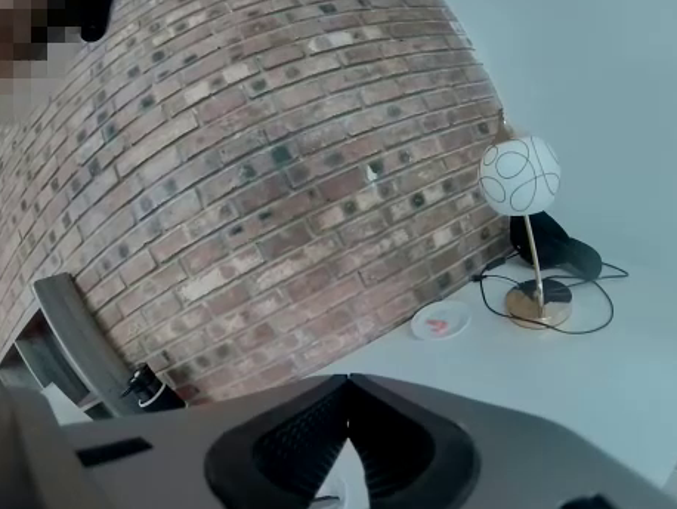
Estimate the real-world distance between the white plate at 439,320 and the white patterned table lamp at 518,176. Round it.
They're about 39 centimeters apart.
